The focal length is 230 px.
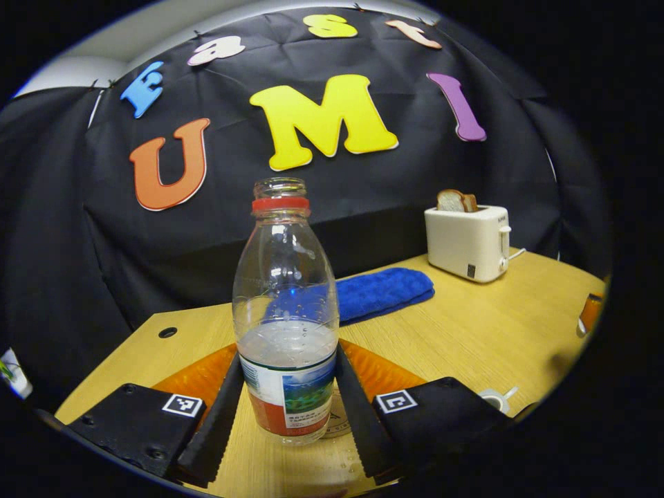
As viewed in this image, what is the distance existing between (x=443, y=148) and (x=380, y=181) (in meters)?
0.27

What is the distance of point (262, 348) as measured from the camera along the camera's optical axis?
0.09m

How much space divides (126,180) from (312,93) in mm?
637

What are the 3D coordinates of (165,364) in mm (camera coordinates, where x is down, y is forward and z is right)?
(248, 269, -296)

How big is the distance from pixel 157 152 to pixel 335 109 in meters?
0.54

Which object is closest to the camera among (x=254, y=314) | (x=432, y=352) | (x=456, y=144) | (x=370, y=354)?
(x=254, y=314)

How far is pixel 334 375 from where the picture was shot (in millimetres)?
111

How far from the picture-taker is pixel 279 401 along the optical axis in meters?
0.09

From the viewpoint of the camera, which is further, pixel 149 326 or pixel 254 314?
pixel 149 326

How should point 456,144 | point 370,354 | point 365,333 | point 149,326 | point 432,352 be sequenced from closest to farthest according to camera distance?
point 370,354 → point 432,352 → point 365,333 → point 149,326 → point 456,144

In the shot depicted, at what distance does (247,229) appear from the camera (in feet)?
1.75

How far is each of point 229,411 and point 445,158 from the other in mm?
762

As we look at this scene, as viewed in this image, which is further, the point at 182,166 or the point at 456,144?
the point at 456,144

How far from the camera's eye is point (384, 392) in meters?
0.07

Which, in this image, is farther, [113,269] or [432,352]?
[113,269]

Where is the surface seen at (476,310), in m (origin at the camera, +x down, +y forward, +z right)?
(0.114, 0.312, 0.259)

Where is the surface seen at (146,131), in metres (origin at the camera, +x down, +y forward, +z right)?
(-0.441, 0.414, -0.556)

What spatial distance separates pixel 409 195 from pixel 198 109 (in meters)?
0.69

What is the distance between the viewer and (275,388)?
8.8 cm

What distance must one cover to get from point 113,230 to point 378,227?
814 millimetres

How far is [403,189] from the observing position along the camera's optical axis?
0.58 metres

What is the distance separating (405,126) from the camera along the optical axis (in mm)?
564

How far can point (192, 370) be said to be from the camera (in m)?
0.08
